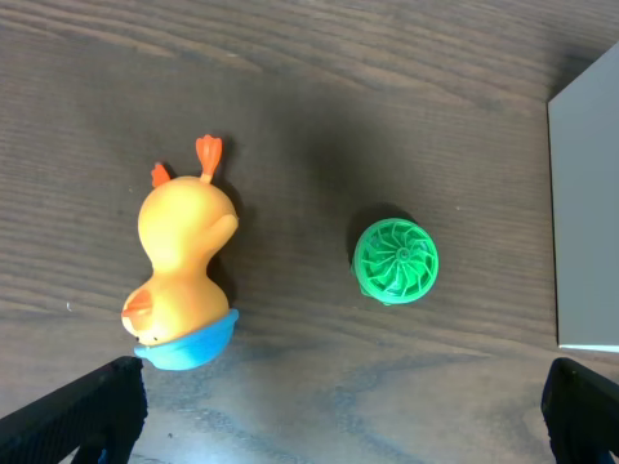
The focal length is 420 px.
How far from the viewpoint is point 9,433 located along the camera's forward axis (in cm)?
6.4

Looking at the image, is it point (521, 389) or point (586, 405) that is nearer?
point (586, 405)

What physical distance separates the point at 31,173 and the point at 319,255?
18.5 cm

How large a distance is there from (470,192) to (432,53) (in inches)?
4.49

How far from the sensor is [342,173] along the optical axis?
11.24 inches

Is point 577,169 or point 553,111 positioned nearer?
point 577,169

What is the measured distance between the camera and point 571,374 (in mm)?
85

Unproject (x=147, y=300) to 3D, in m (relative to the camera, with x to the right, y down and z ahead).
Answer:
(-0.080, 0.034, 0.213)

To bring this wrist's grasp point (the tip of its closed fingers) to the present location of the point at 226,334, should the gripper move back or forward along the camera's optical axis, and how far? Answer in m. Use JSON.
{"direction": "forward", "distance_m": 0.127}

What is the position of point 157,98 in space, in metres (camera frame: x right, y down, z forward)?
(-0.101, -0.090, 0.288)

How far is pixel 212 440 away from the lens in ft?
0.787

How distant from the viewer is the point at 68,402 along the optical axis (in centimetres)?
7.5

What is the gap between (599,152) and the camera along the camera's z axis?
25.4cm

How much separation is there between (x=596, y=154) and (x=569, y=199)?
1.36 inches

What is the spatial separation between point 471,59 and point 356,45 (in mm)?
91

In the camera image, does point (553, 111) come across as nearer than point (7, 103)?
No

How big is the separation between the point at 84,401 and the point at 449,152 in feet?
0.901

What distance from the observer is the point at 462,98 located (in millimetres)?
308

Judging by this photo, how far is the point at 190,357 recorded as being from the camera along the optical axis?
212 millimetres

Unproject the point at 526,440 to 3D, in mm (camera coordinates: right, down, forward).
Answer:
(137, 131, 252)

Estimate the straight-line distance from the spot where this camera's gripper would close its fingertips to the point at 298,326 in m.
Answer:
0.166

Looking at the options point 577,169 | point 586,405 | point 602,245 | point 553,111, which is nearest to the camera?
point 586,405

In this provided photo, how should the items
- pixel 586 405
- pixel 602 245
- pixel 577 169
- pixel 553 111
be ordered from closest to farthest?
1. pixel 586 405
2. pixel 602 245
3. pixel 577 169
4. pixel 553 111

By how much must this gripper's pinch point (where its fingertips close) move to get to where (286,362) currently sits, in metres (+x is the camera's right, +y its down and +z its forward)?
(-0.019, 0.045, 0.158)

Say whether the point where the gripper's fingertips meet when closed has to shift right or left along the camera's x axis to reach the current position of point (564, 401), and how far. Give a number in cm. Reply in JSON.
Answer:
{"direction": "right", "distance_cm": 5.1}

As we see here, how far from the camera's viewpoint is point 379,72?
30.7 cm

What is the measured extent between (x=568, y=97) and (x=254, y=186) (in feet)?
0.763
